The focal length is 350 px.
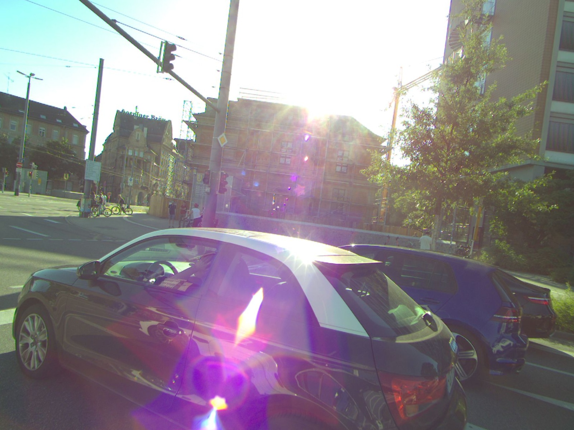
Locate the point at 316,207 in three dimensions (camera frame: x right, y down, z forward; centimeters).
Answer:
(316, -74, 3838)

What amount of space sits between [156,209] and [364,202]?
71.6 ft

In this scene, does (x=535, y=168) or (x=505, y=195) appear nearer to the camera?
(x=505, y=195)

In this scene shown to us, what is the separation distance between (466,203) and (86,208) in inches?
910

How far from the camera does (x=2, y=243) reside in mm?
9664

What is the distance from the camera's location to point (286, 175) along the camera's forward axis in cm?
3669

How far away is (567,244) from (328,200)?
1985cm

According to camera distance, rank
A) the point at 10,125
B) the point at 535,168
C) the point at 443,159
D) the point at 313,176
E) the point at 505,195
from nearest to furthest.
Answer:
the point at 505,195, the point at 443,159, the point at 535,168, the point at 313,176, the point at 10,125

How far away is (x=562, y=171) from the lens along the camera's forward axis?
27474 millimetres

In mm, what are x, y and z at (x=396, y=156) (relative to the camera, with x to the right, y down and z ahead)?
(3055, -1582, 10047)

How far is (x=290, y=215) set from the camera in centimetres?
3438

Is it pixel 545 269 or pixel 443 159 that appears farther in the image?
pixel 545 269

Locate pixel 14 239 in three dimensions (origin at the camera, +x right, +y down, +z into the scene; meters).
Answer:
(-8.44, 0.73, 10.71)

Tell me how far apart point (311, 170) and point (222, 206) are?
40.0 ft

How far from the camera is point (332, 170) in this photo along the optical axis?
3843cm

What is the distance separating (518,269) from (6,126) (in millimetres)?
92157

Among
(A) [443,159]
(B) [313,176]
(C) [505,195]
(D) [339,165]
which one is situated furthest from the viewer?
(D) [339,165]

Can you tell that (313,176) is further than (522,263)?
Yes

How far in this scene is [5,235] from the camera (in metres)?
11.3

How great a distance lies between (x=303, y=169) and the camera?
37422 mm

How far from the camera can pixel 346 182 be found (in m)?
37.2

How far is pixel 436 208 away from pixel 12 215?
20.7 metres

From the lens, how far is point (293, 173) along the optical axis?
123 feet
